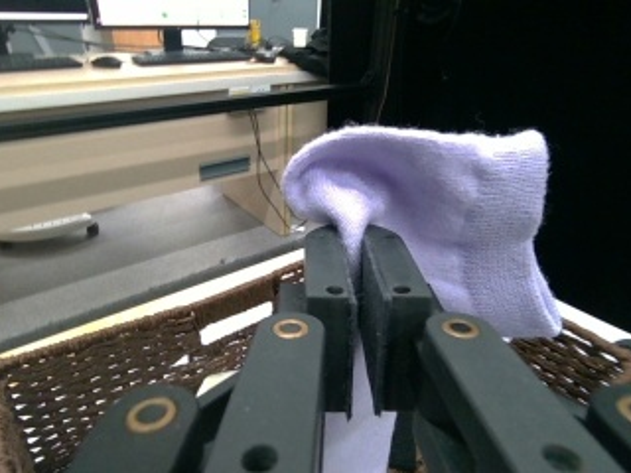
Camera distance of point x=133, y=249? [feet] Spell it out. six feet
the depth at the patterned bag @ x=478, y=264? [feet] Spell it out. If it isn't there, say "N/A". N/A
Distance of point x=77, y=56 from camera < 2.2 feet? nope
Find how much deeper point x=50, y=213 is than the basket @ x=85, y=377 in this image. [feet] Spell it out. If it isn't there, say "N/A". three feet
